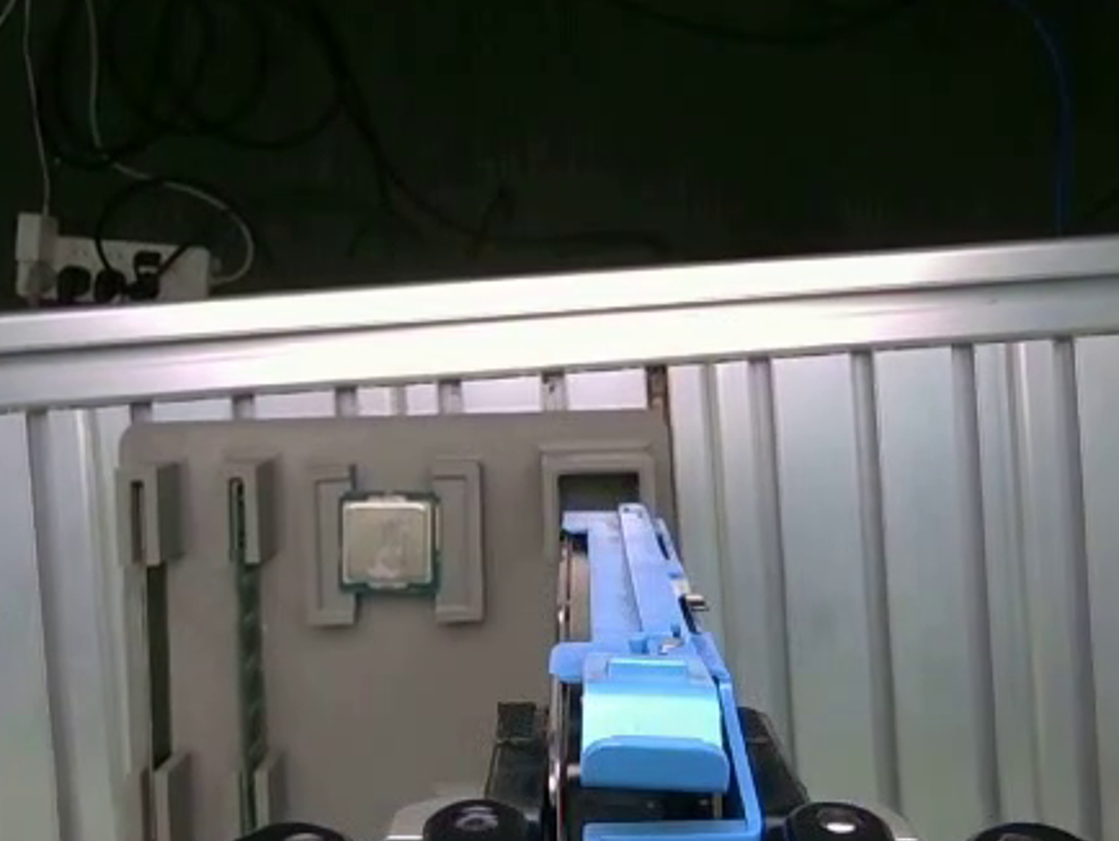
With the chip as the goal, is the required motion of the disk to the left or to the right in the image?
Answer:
Left.
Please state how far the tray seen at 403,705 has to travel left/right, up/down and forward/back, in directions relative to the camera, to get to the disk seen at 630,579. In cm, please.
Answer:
Right: 7.6 cm, up: 9.2 cm, back: 19.9 cm.
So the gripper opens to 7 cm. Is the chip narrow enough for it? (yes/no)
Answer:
Yes.
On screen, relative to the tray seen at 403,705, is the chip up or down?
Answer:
Up.
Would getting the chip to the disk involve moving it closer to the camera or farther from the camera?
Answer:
Closer.
